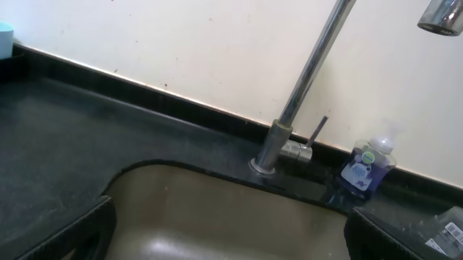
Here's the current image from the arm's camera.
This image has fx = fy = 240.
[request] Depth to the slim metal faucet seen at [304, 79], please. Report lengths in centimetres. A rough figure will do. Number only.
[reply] 34
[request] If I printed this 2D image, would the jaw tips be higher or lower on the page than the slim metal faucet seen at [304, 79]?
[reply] lower
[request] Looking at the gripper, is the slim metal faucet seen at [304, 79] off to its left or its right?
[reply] right
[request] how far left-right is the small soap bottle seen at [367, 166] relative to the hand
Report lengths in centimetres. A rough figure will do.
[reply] right 23
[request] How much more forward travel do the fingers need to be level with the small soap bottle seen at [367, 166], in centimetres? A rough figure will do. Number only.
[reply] 27
